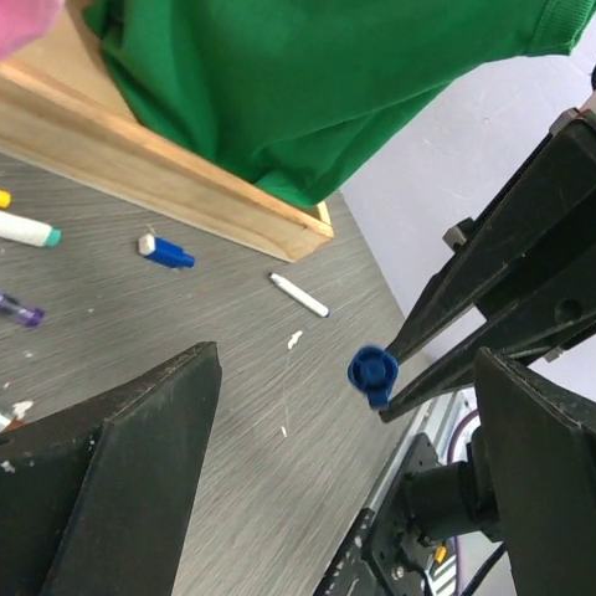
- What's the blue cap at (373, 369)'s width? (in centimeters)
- 1.2 cm.
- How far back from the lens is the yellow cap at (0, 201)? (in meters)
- 0.244 m.
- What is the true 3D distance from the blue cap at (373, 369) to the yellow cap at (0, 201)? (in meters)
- 0.231 m.
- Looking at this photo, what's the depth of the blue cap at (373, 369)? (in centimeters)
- 12.0 cm.
